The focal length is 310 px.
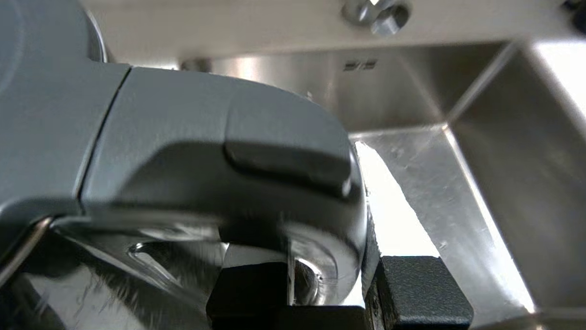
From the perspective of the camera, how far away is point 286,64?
421mm

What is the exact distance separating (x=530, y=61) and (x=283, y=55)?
364 mm

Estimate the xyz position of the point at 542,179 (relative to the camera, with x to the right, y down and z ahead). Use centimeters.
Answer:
(35.0, 2.0, 43.5)

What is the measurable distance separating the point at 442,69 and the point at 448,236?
28.8 centimetres

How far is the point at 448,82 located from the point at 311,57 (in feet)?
0.75

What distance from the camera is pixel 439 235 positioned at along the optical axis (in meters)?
0.55

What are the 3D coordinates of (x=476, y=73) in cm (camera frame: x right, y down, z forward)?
(28.2, -14.1, 48.3)

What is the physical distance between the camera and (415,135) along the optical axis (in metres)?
0.59

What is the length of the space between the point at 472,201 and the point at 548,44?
27.3 cm

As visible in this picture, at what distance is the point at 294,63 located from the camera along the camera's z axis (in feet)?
1.38

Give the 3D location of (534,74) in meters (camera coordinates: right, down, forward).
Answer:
(0.343, -0.129, 0.446)

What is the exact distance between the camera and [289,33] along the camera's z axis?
41.1 cm

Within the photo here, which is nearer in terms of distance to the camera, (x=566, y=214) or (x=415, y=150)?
(x=566, y=214)

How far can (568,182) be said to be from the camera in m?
0.40

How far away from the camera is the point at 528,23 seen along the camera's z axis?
47.7 cm

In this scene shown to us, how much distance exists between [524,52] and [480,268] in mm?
351

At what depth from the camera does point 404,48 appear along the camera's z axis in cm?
43.9

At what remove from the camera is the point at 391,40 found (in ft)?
1.44

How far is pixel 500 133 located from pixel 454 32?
0.17m

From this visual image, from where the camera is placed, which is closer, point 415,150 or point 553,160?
point 553,160

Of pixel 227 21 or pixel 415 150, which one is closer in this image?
pixel 227 21
